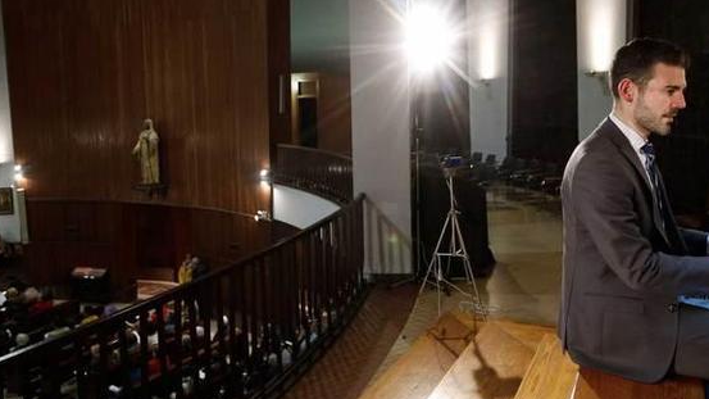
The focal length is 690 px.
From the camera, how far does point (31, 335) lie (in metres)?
10.5

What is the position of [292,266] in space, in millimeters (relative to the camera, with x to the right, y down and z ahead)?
(-471, 516, 5323)

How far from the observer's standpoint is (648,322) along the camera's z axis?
7.52 feet

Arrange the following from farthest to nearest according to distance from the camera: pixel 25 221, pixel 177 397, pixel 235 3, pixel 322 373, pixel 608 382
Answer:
pixel 25 221, pixel 235 3, pixel 322 373, pixel 177 397, pixel 608 382

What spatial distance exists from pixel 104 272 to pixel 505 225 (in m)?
10.0

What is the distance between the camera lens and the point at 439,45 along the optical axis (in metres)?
7.61

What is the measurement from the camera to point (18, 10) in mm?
17108

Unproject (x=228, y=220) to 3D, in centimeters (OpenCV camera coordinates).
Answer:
(-256, 43, 1422)

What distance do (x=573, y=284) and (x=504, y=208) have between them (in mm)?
9815

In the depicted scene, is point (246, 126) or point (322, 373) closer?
point (322, 373)

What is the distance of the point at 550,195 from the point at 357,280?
6.59 meters

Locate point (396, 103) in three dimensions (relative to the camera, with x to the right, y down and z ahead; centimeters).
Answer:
(47, -105, 753)

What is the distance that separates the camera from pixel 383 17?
7.50m

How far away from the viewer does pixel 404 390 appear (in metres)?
3.93

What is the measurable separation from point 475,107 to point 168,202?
7.11 metres

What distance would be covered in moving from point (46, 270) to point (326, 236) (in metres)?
13.4

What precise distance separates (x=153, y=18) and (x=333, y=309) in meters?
10.8

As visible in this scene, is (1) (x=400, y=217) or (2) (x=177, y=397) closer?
(2) (x=177, y=397)

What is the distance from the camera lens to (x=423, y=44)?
7.47m

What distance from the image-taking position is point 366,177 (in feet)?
25.0

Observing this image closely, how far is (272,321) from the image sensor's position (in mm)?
4951

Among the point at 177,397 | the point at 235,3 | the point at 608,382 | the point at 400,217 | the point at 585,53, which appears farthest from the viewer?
the point at 235,3

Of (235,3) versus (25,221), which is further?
(25,221)
